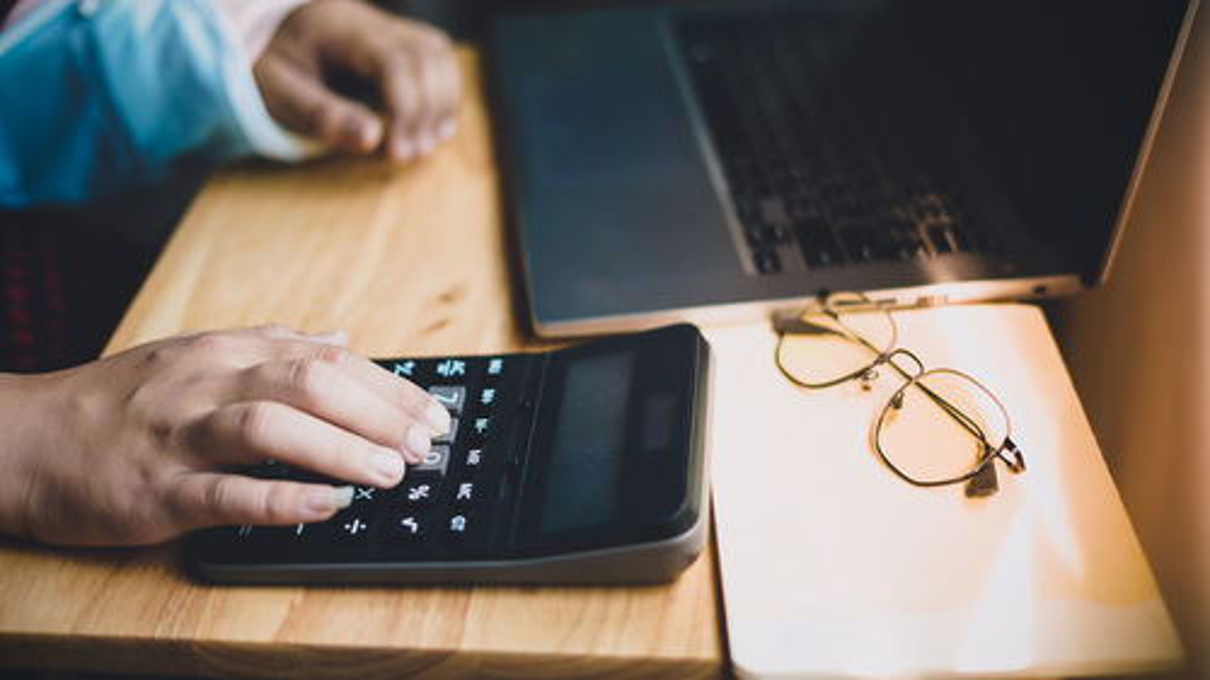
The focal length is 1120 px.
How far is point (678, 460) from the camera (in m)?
0.36
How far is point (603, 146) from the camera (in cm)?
54.9
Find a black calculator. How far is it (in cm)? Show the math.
Location: (516, 480)
Edge pixels: (197, 572), (705, 422)
Size in the image = sqrt((705 - 197)^2 + (572 - 422)^2) = 530 px
Physical size ≈ 17.7 cm
Distance = focal length * physical size / size in the image = 1120 * 17.7 / 530 = 37.4 cm
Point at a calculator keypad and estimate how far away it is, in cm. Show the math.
Location: (429, 487)
Edge pixels: (243, 560), (526, 400)
Size in the image = sqrt((526 - 243)^2 + (560 - 400)^2) = 325 px
Physical size ≈ 11.0 cm
Distance = focal length * physical size / size in the image = 1120 * 11.0 / 325 = 37.9 cm
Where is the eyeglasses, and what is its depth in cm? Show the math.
Location: (915, 410)
Edge pixels: (790, 315), (1017, 473)
Size in the image = sqrt((1017 - 790)^2 + (473 - 315)^2) = 277 px
Physical size ≈ 10.2 cm
Distance = focal length * physical size / size in the image = 1120 * 10.2 / 277 = 41.2 cm
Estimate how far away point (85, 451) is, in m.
0.39
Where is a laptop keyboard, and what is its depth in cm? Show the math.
Location: (816, 148)
Edge pixels: (688, 18), (925, 255)
Size in the image = sqrt((925 - 688)^2 + (255 - 18)^2) = 335 px
Physical size ≈ 16.2 cm
Distance = focal length * physical size / size in the image = 1120 * 16.2 / 335 = 54.2 cm
